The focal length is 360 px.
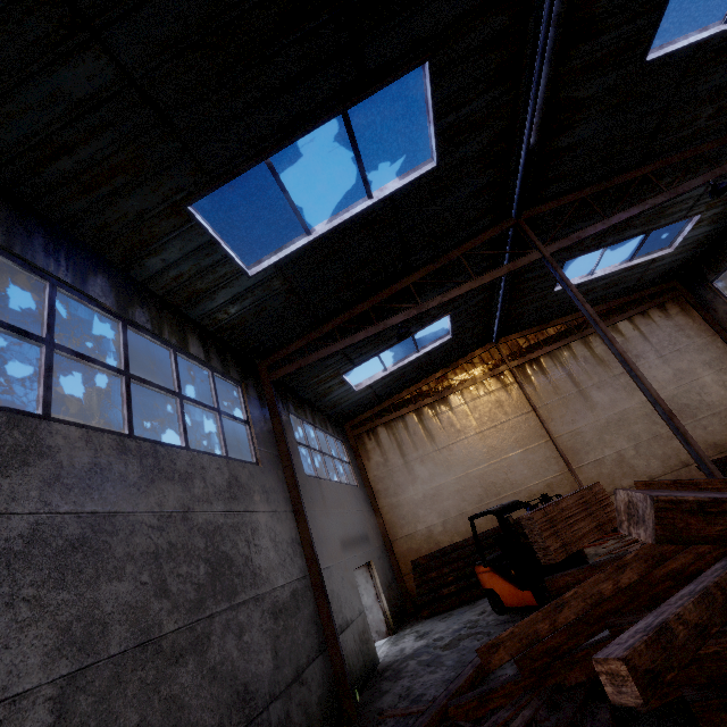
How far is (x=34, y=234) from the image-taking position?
471 centimetres

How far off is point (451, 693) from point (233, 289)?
318 inches

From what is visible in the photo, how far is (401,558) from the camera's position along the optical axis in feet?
48.4

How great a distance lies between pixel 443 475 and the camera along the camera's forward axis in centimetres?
1550

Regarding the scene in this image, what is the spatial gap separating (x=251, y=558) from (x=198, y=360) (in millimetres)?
3841

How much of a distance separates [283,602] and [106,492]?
3.93m

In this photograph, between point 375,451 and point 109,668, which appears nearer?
point 109,668

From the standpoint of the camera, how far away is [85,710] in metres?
3.08

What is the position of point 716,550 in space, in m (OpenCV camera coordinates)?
(3.95, 2.09, 4.07)

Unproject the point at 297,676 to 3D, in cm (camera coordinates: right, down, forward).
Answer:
(-109, 512, 594)

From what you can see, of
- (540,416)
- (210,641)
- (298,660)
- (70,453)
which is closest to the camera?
(70,453)

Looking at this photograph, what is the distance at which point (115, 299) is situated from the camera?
566 centimetres

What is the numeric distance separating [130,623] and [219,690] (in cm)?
161

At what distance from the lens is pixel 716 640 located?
297 cm

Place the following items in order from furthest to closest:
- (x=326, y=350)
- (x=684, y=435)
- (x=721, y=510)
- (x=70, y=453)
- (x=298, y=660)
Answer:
(x=326, y=350) > (x=684, y=435) > (x=298, y=660) > (x=70, y=453) > (x=721, y=510)

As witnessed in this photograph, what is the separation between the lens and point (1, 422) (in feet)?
11.2

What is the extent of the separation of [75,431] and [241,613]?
3488 mm

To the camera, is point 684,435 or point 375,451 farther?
point 375,451

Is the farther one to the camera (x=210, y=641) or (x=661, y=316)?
(x=661, y=316)

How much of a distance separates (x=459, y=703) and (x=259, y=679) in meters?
2.89

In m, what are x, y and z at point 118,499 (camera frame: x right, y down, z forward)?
(-2.85, 1.58, 4.23)

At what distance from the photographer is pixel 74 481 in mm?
3828

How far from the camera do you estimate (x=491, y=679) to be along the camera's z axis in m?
6.15
